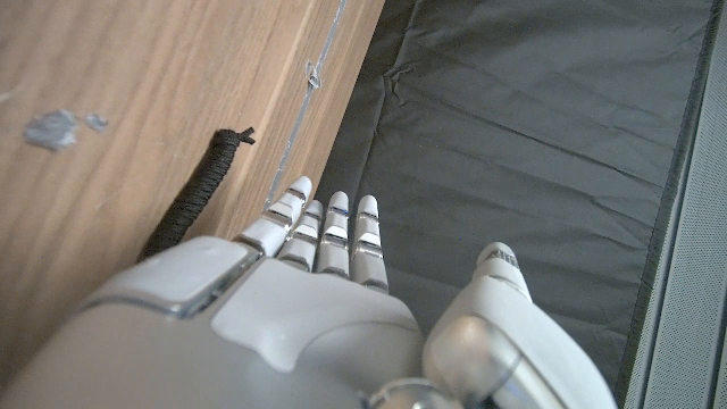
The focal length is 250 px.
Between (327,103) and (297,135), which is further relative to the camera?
(327,103)

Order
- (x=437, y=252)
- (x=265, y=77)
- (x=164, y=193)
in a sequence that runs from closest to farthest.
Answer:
(x=164, y=193), (x=265, y=77), (x=437, y=252)

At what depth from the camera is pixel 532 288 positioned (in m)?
0.596

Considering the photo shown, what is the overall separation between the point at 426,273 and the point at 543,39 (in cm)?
60.9

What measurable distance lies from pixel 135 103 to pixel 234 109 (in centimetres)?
7.0

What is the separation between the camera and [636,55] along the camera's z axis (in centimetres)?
64.6

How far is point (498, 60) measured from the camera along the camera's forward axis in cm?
61.1

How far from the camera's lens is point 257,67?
18.0 centimetres

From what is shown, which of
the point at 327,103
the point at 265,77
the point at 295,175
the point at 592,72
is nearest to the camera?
the point at 265,77

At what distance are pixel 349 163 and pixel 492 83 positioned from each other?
1.280 feet

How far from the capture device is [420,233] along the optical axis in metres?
0.567

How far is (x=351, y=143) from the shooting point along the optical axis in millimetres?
558

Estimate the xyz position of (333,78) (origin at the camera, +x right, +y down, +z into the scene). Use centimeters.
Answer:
(-5.1, -18.6, 37.7)

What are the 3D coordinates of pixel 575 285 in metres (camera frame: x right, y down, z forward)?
(0.500, 0.161, 0.608)

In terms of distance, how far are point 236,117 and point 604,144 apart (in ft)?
2.690

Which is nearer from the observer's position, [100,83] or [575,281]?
[100,83]

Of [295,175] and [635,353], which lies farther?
[635,353]

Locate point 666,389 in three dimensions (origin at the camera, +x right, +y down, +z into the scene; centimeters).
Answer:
(74.6, 40.6, 63.2)

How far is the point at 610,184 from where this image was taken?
621 mm

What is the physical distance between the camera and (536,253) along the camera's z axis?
0.597m

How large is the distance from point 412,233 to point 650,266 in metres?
0.607

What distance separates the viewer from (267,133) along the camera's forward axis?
22.8 centimetres

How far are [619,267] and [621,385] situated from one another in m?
0.263
